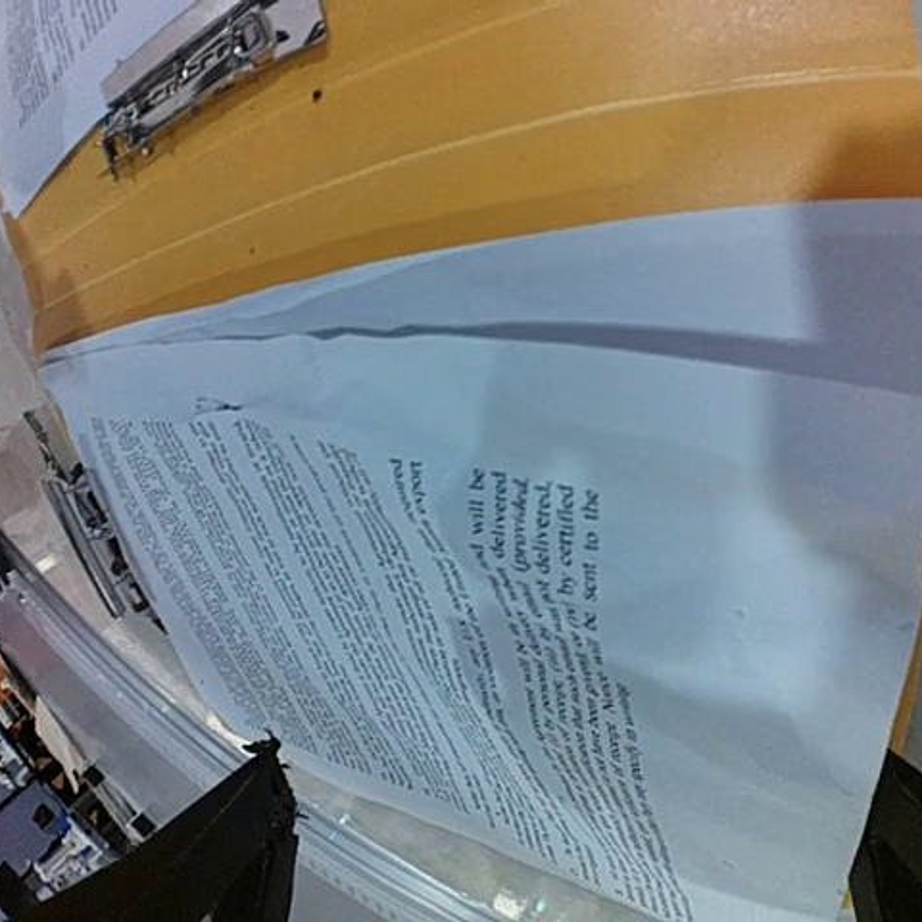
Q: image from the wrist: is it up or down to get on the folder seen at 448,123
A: Move up in the image.
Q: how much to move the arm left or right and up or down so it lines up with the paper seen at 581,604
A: You'd go 0.3 centimetres to the right and 0.1 centimetres up.
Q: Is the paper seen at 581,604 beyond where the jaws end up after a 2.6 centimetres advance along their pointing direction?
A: Yes.
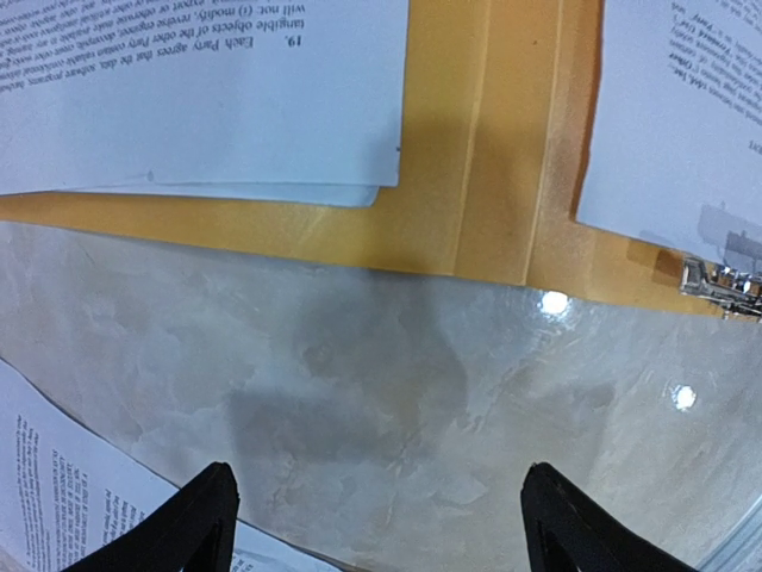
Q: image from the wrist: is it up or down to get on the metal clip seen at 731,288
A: Move up in the image.
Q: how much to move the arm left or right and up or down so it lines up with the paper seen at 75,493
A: You'd go 14.3 centimetres to the left and 6.2 centimetres down.
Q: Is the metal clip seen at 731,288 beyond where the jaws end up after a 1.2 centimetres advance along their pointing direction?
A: Yes.
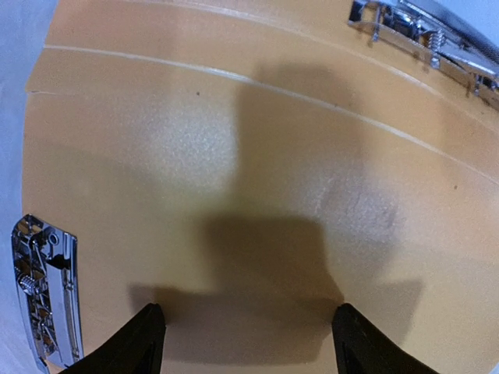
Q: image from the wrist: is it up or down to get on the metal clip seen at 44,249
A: Move up in the image.
